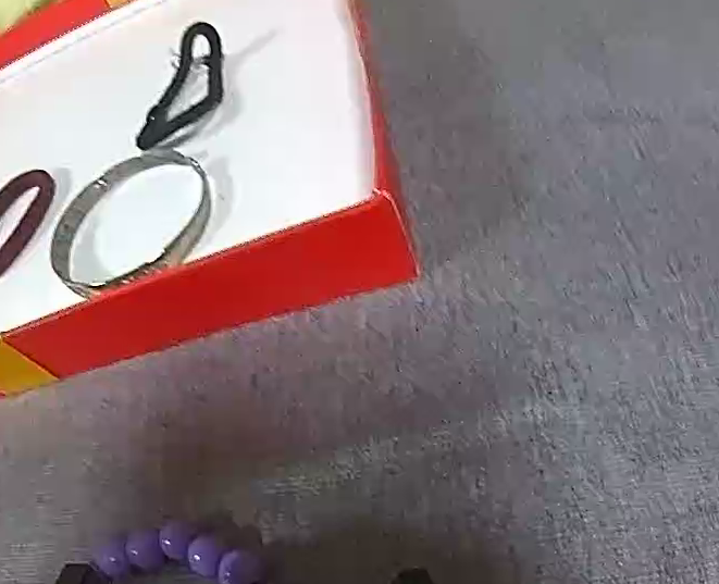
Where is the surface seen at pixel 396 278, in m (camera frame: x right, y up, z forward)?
(0.010, 0.004, 0.177)

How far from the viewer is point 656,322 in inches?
5.91

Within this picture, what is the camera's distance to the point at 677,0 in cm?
23.5

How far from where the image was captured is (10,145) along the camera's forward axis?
30.7 centimetres

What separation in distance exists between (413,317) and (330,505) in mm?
53

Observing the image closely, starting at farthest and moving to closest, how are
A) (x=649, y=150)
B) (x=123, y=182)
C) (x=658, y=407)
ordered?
(x=123, y=182), (x=649, y=150), (x=658, y=407)

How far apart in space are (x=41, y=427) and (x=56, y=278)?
62mm

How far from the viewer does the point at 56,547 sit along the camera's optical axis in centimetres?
15.6

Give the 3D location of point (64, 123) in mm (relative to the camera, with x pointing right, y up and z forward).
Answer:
(-138, 87, 296)

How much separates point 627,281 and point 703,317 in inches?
0.86

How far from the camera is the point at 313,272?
171 mm

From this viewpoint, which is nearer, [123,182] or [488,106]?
[488,106]

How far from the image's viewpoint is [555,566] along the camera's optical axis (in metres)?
0.12

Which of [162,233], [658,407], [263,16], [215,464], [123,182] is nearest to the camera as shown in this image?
[658,407]

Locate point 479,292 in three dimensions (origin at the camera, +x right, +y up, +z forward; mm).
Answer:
(31, 1, 170)

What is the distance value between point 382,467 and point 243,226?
3.68 inches

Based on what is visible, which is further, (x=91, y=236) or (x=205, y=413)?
(x=91, y=236)

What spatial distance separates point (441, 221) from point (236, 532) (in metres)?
0.10

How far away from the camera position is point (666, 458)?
129 mm

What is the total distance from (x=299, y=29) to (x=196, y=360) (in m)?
0.17

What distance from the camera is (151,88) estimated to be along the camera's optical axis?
285 mm

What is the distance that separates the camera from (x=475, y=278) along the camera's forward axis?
173mm

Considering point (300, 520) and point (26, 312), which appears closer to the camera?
point (300, 520)
